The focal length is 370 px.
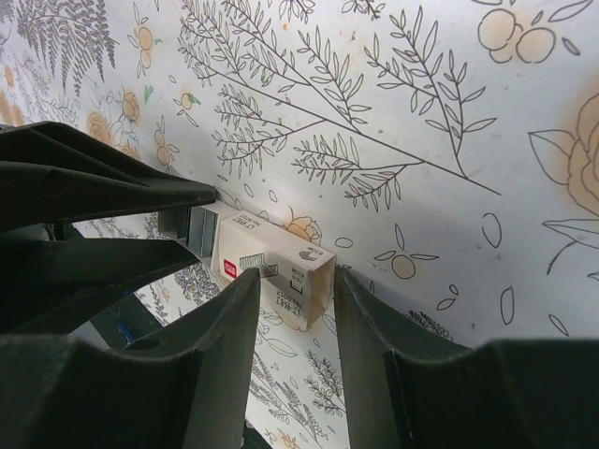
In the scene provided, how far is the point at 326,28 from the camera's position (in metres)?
0.12

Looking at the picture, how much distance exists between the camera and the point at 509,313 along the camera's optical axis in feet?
0.37

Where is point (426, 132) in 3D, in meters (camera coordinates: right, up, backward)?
(0.039, 0.030, -0.113)

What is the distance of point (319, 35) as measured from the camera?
0.414ft

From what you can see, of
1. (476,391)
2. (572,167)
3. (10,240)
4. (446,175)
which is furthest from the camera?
(10,240)

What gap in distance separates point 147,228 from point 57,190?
134mm

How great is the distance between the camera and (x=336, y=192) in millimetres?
142

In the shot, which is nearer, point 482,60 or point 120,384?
point 120,384

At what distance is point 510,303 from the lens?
112 millimetres

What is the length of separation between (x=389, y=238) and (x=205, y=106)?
4.27 inches

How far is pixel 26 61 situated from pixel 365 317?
0.36 meters

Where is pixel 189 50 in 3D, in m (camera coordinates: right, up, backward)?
(-0.052, 0.084, -0.171)

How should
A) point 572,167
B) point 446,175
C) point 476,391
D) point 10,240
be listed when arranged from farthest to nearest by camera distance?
point 10,240 > point 446,175 > point 572,167 > point 476,391

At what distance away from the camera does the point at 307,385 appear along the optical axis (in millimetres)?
189

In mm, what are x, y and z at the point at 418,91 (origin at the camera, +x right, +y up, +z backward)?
(36, 42, -111)

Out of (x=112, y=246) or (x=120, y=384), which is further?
(x=112, y=246)

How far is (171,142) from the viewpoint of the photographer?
202mm

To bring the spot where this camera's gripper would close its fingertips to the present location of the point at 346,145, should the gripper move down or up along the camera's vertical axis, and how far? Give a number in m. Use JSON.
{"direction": "up", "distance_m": 0.049}

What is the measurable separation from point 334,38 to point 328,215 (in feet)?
0.21

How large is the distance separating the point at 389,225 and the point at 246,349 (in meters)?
0.06

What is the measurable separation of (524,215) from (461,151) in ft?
0.08

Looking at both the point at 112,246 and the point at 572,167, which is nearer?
the point at 572,167

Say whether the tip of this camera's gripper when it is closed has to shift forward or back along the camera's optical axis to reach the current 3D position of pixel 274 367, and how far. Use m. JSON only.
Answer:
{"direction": "forward", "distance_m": 0.054}

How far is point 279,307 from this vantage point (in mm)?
159

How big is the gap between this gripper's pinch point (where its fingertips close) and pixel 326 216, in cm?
2.7

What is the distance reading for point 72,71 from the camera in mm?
255

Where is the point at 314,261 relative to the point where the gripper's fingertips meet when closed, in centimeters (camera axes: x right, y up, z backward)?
(0.7, 0.6, 0.5)
